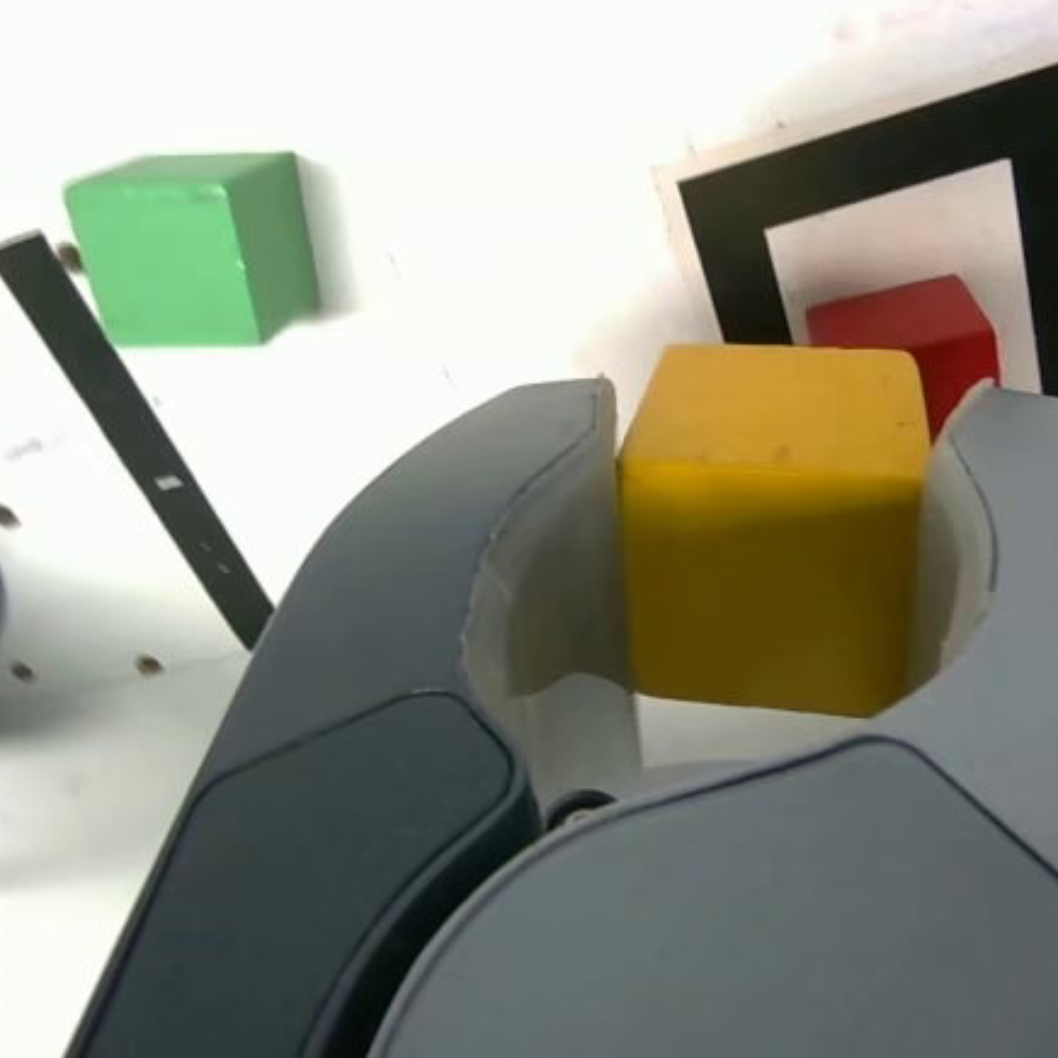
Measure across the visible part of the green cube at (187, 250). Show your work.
Physical span ≈ 5.3 cm
Endpoints: (80, 254), (308, 246)
Span in the image = √((308 − 80)² + (254 − 246)²) = 228 px
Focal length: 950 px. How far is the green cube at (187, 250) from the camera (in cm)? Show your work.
Distance from the camera = focal length × physical span ÷ span in the image = 950 × 5.3 ÷ 228 = 22.1 cm
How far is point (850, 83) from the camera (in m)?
0.22
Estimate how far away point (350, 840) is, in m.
0.07
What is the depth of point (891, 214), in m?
0.24
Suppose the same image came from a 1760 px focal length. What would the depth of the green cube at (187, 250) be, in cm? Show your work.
Distance from the camera = focal length × physical span ÷ span in the image = 1760 × 5.3 ÷ 228 = 40.9 cm
